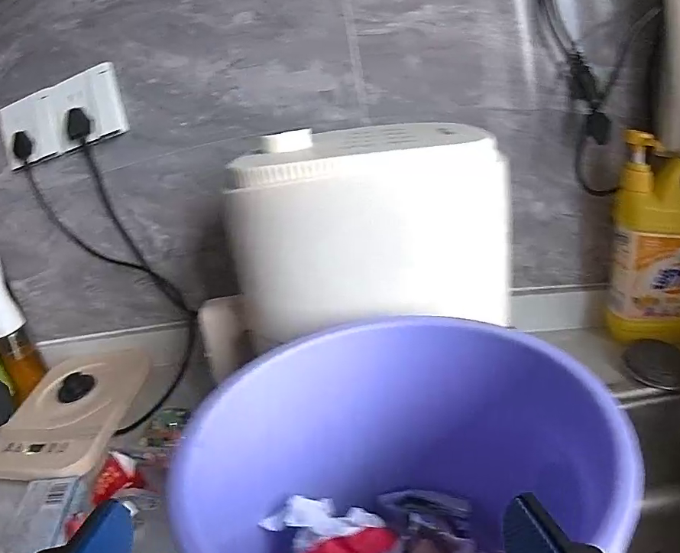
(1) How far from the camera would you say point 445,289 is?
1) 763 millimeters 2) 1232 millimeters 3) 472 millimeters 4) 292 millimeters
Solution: 4)
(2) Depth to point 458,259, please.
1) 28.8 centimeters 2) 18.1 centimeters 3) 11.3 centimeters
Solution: 1)
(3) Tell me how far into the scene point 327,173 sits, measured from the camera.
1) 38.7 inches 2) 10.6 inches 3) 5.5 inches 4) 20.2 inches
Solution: 2)
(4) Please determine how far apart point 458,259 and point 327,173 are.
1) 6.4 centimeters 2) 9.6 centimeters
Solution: 2)
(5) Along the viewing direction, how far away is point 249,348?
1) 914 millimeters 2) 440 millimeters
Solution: 2)
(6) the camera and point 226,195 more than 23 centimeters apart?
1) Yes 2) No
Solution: 1)
